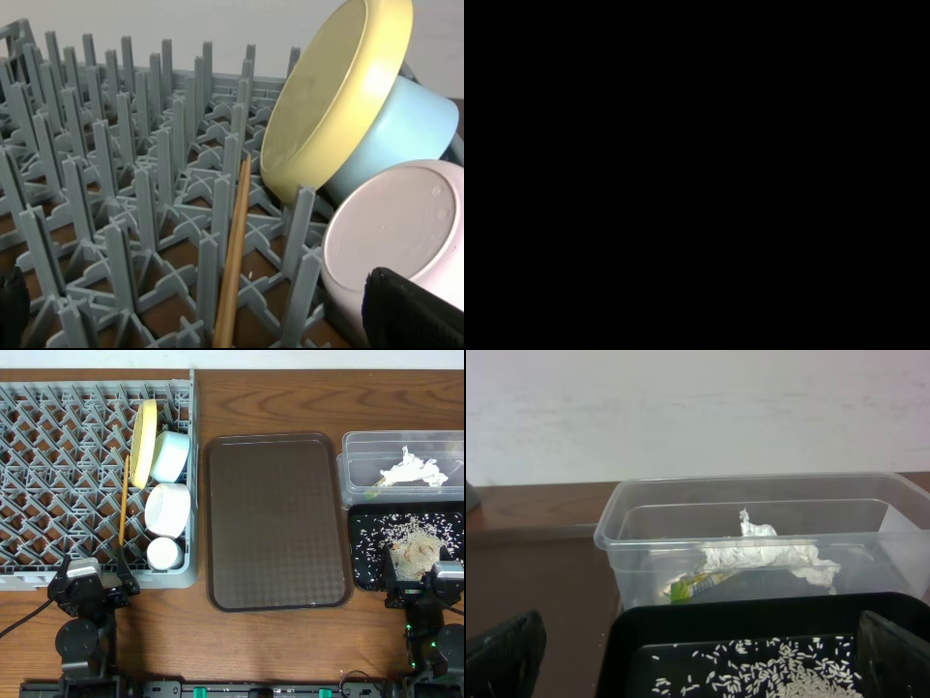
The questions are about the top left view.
Tell me whether the jaws would still fall short of the plate at 329,90 once pushed 10 centimeters along their axis.
A. No
B. Yes
-> B
Figure out whether the plate at 329,90 lies left or right of the hand.
A. left
B. right
-> B
